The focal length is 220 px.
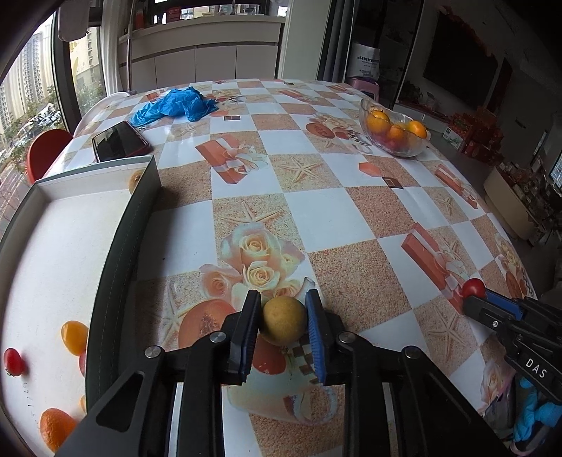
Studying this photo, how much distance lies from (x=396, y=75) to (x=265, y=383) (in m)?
2.565

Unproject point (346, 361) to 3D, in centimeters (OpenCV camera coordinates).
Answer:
(2.4, 4.6, 7.1)

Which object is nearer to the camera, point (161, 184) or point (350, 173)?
point (161, 184)

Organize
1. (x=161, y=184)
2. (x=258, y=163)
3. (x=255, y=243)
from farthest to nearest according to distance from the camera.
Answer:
1. (x=258, y=163)
2. (x=161, y=184)
3. (x=255, y=243)

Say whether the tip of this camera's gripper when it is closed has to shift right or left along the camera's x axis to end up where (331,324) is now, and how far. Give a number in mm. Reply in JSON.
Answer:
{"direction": "right", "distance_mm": 22}

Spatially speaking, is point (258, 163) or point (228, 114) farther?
point (228, 114)

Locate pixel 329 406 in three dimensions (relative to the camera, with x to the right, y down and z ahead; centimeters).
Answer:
(2.6, 9.5, 9.5)

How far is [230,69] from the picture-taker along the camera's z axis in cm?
113.3

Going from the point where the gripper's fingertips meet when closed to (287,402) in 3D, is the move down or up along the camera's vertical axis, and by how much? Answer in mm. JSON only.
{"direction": "down", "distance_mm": 55}

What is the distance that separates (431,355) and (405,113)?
2.681 metres

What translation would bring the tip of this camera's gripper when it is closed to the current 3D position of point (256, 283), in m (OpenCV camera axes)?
(-0.017, -0.007, 0.009)

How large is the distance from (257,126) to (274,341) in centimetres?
27.7

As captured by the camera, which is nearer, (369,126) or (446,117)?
(369,126)

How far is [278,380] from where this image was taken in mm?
104

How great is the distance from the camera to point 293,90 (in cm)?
42.9

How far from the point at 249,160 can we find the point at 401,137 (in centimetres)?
20.8

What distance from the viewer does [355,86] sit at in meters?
1.308

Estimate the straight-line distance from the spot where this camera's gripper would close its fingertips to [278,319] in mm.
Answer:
30

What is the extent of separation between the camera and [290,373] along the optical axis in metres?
0.107

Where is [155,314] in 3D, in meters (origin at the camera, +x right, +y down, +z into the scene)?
(-0.082, 0.047, 0.116)

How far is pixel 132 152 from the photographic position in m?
0.207

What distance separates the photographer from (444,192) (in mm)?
249

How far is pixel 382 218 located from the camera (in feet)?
0.625

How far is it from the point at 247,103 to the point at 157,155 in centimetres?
21.4

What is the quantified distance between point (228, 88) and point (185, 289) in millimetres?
488

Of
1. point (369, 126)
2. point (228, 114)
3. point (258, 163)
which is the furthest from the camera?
point (228, 114)

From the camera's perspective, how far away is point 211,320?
0.120 metres
